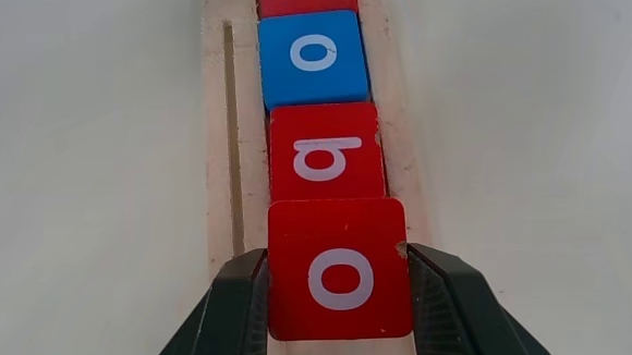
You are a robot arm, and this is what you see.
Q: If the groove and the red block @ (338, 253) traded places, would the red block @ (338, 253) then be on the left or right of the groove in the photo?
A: Left.
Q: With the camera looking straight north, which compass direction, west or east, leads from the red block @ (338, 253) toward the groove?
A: West.
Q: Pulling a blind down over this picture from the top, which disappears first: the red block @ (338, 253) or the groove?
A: The groove.
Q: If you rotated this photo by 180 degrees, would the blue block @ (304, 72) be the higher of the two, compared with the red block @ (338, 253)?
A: No.
